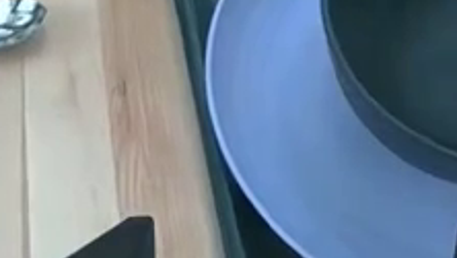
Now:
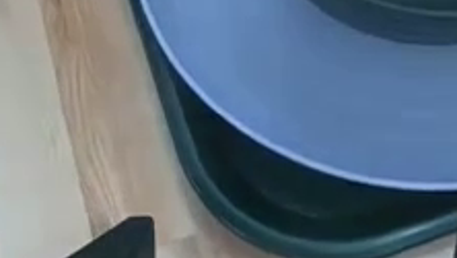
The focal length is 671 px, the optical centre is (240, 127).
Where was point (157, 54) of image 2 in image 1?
[216, 160]
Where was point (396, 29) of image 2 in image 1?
[453, 172]
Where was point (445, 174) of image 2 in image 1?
out of view
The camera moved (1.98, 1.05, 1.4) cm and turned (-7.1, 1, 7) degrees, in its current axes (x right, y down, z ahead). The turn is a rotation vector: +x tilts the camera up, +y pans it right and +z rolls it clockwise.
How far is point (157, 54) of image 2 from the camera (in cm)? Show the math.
Same point in image 1: (216, 160)
Lens distortion: small
Corrected for the turn = (216, 160) rotated by (7.1, -1, -7) degrees = (203, 80)
Shift in x = 203 - 157 = 46 px
Pixels from centre = 203 - 240 = -37 px
Depth = (focal length * move right - pixels from centre * move ahead) / shift = (671 * 1.98 - (-37) * 1.4) / 46 = (1328.58 - (-51.8)) / 46 = 1380.38 / 46 = 30.0 cm
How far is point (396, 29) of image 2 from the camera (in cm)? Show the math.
Same point in image 1: (453, 172)
Lens distortion: small
Corrected for the turn = (453, 172) rotated by (7.1, -1, -7) degrees = (439, 63)
Shift in x = 439 - 396 = 43 px
Pixels from centre = 439 - 240 = 199 px
Depth = (focal length * move right - pixels from centre * move ahead) / shift = (671 * 1.98 - 199 * 1.4) / 43 = (1328.58 - 278.6) / 43 = 1049.98 / 43 = 24.4 cm
